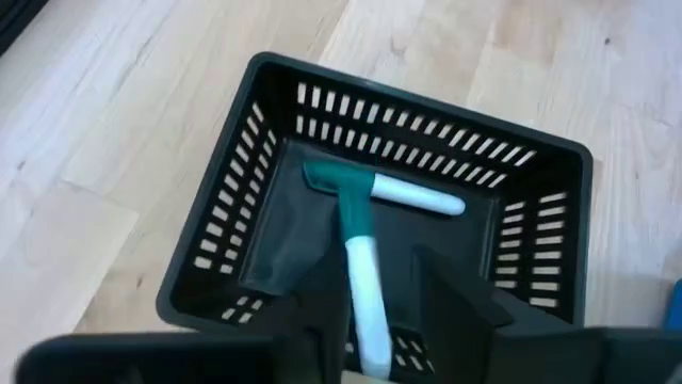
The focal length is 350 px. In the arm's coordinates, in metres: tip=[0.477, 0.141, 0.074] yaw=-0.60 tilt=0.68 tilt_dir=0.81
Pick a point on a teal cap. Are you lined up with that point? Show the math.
Teal cap: pixel (355, 213)
Spot straight below the gripper: (359, 267)
Gap right in the picture ≈ 0.001 m
Gap up in the picture ≈ 0.026 m
Picture right, in the arm's axes = (cos(yaw), sin(yaw)) = (cos(-0.60), sin(-0.60)) = (0.825, -0.565)
Picture up, in the arm's axes = (-sin(yaw), cos(yaw)) = (0.565, 0.825)
Move = gap right · picture right + gap up · picture up = 0.001 · (0.825, -0.565) + 0.026 · (0.565, 0.825) = (0.016, 0.021) m
Target = tip + move = (0.477, 0.141) + (0.016, 0.021) = (0.493, 0.162) m
Length of the move = √(0.016² + 0.021²) = 0.026 m
Lined up (within 0.02 m)? 0.026 ≥ 0.02, so no
